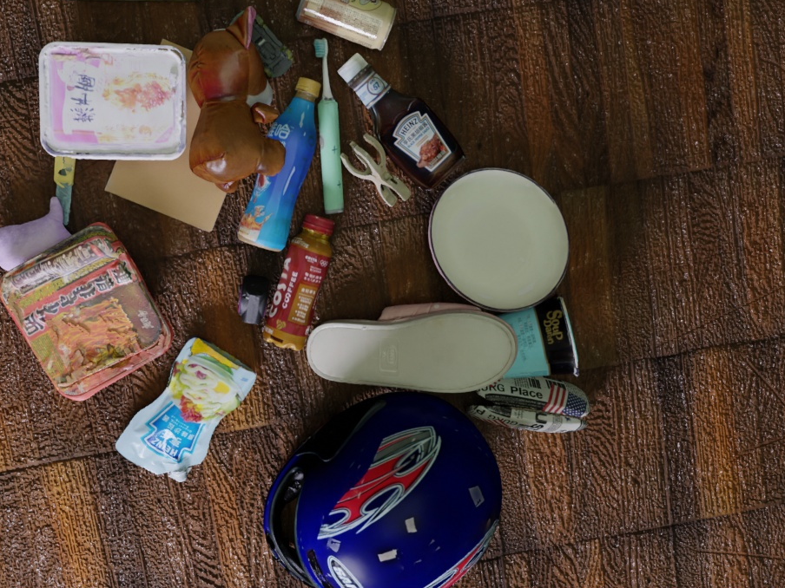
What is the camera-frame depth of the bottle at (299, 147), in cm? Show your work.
Edge pixels: (310, 79), (259, 248)
Real size across the view: about 22.4 cm
Size in the image = sqrt((310 - 259)^2 + (248 - 79)^2) = 177 px
Focal length: about 800 px
Depth = focal length * real size / size in the image = 800 * 22.4 / 177 = 101.2 cm
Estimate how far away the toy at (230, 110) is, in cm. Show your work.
Edge pixels: (205, 34), (233, 191)
Real size across the view: about 19.3 cm
Size in the image = sqrt((233 - 205)^2 + (191 - 34)^2) = 159 px
Depth = focal length * real size / size in the image = 800 * 19.3 / 159 = 97.1 cm
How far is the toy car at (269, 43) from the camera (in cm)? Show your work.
Edge pixels: (253, 20), (292, 65)
Real size across the view: about 7.4 cm
Size in the image = sqrt((292 - 253)^2 + (65 - 20)^2) = 60 px
Depth = focal length * real size / size in the image = 800 * 7.4 / 60 = 98.7 cm
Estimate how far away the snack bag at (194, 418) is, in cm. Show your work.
Edge pixels: (227, 352), (146, 470)
Real size across the view: about 18.9 cm
Size in the image = sqrt((227 - 146)^2 + (470 - 352)^2) = 143 px
Depth = focal length * real size / size in the image = 800 * 18.9 / 143 = 105.7 cm
